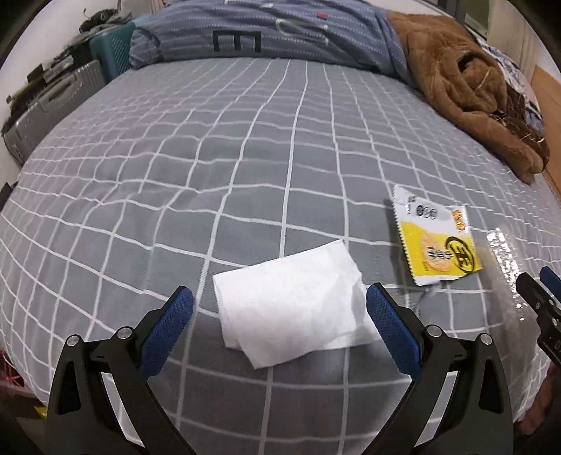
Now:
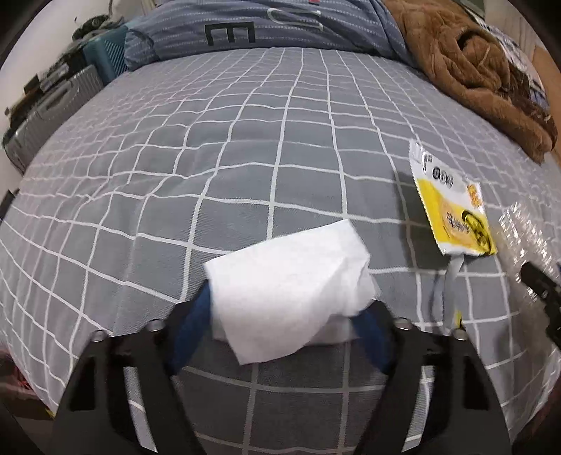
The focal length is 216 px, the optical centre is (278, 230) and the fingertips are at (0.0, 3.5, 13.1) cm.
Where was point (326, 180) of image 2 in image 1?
[331, 204]
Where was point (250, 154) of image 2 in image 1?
[262, 175]
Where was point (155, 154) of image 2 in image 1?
[167, 165]
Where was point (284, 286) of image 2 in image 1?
[288, 299]
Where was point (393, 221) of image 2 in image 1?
[388, 244]
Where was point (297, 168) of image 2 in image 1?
[306, 192]
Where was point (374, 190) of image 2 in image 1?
[373, 215]
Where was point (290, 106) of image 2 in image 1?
[297, 127]
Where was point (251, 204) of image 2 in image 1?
[265, 225]
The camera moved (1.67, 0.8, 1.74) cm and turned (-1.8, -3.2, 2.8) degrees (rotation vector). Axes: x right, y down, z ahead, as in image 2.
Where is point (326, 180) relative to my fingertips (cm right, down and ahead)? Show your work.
In image 1: (331, 204)
Lens distortion: small
Without the rotation = (331, 204) rotated by (1.8, 3.2, -2.8) degrees = (343, 194)
Shift in x = 343 − 326 = 17 px
Pixels from centre = 343 − 278 = 65 px
Depth = (focal length × move right − pixels from centre × move ahead) / shift = (216 × 1.67 − 65 × 1.74) / 17 = (360.72 − 113.1) / 17 = 247.62 / 17 = 14.6 cm
Right of the camera ≈ 3.4 cm
Down from the camera ≈ -3.5 cm
Offset = (right, down, depth) − fingertips = (3.4, -3.5, 14.6) − (0.0, 3.5, 13.1) = (3.4, -7.0, 1.5) cm
Between the fingers? no
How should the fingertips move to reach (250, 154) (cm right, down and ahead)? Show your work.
In image 1: (262, 175)
Lens distortion: small
Without the rotation = (262, 175) rotated by (1.8, 3.2, -2.8) degrees = (271, 168)
Shift in x = 271 − 250 = 21 px
Pixels from centre = 271 − 278 = -7 px
Depth = (focal length × move right − pixels from centre × move ahead) / shift = (216 × 1.67 − (-7) × 1.74) / 21 = (360.72 − (-12.18)) / 21 = 372.9 / 21 = 17.8 cm
Right of the camera ≈ -2.4 cm
Down from the camera ≈ -6.5 cm
Offset = (right, down, depth) − fingertips = (-2.4, -6.5, 17.8) − (0.0, 3.5, 13.1) = (-2.4, -10.0, 4.7) cm
Between the fingers? no
